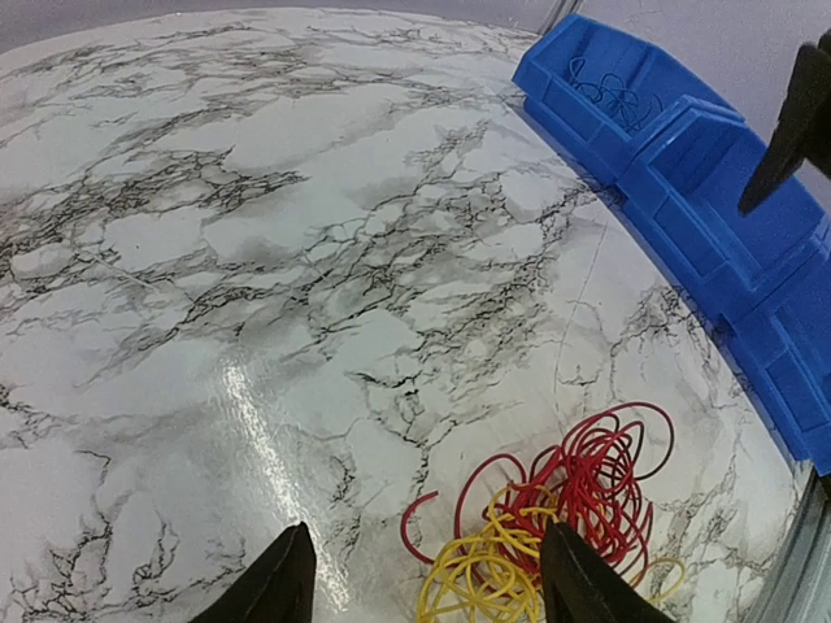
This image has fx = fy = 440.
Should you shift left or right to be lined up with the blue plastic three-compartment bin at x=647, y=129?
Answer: right
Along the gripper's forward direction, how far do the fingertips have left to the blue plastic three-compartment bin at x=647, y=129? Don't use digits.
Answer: twenty-eight centimetres
